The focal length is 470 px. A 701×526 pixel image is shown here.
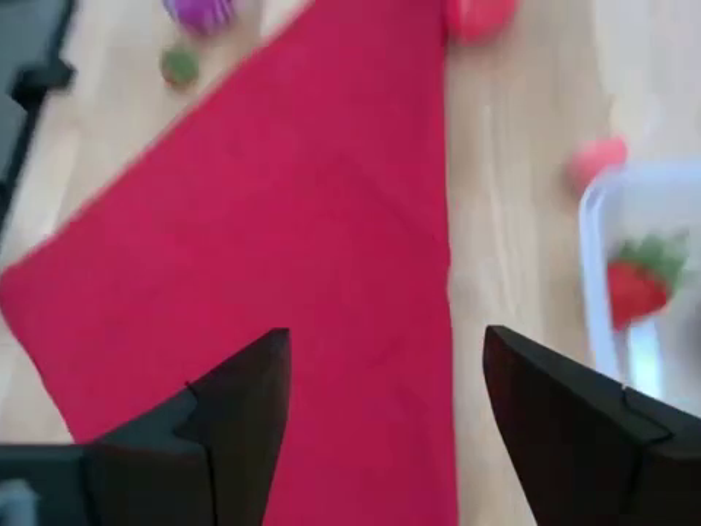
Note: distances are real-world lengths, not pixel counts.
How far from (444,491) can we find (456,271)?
115mm

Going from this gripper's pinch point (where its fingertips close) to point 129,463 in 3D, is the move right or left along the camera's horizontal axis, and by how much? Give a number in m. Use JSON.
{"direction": "left", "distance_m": 0.028}

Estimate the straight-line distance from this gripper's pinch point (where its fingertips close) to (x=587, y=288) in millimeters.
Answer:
135

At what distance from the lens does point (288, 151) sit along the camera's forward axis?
31.6cm

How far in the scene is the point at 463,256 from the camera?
272mm

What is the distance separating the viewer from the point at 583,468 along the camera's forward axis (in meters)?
0.069

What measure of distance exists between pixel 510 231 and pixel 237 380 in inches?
8.96

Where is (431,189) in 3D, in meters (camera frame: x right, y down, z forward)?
(0.048, -0.044, 0.284)

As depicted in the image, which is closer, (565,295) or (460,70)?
(565,295)

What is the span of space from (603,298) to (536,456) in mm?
143

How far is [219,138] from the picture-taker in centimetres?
33.2

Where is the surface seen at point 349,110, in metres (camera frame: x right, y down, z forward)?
(-0.001, -0.102, 0.317)

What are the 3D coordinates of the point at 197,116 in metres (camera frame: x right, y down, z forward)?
(-0.112, -0.108, 0.343)

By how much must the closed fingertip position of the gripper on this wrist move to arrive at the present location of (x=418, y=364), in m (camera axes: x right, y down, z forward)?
(0.028, 0.035, 0.143)

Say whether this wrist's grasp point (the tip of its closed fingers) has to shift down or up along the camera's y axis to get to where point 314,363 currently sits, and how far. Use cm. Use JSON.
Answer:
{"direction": "down", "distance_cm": 3.7}

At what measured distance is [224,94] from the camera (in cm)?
34.5

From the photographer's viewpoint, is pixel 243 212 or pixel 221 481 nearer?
pixel 221 481

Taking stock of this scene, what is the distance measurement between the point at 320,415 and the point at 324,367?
2.6cm

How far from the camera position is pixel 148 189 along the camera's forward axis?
329 mm

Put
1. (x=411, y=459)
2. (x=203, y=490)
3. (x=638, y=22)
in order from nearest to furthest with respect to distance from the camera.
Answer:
(x=203, y=490)
(x=411, y=459)
(x=638, y=22)

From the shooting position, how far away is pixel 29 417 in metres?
0.295

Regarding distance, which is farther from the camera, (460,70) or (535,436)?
(460,70)

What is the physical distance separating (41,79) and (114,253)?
0.619 feet

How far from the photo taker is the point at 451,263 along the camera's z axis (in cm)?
27.2

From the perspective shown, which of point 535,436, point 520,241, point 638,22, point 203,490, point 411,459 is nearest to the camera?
point 203,490

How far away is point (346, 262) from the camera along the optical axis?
28.0cm

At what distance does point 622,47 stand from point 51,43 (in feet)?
1.482
